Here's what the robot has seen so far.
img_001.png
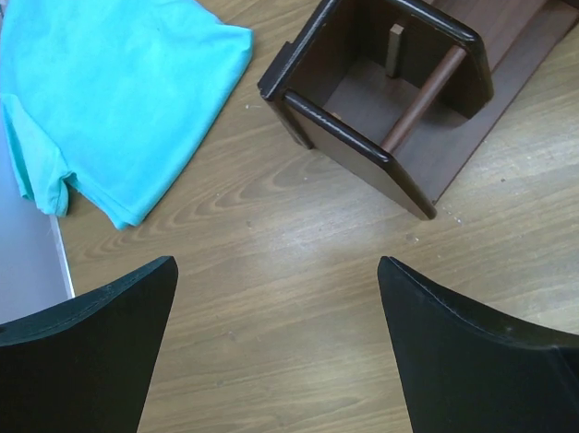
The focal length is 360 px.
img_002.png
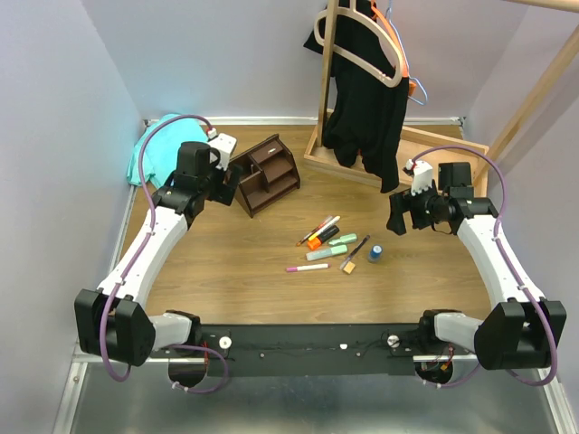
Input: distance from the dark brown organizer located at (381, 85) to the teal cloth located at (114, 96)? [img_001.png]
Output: 28 cm
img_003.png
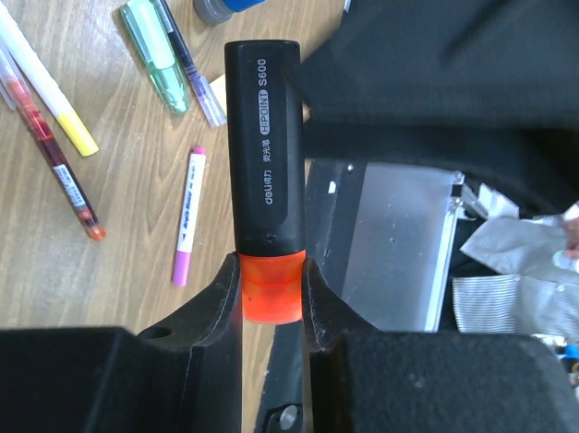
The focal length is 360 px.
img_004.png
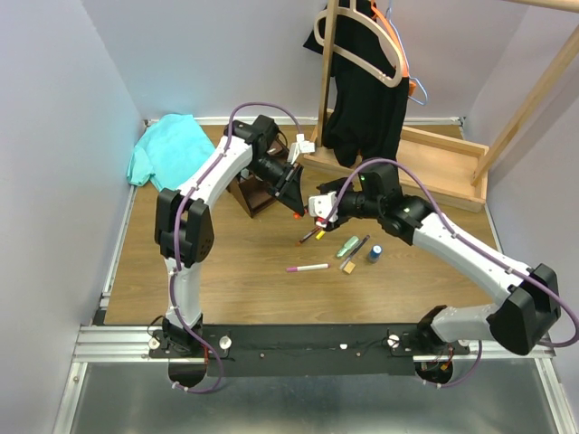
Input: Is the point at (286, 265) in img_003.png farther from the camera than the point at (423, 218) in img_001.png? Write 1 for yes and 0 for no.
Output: 0
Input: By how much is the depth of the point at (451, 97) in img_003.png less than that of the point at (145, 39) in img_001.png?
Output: 29 cm
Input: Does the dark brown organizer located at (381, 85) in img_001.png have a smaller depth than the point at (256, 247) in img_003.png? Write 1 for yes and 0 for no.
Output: 0
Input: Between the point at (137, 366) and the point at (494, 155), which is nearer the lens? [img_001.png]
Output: the point at (137, 366)
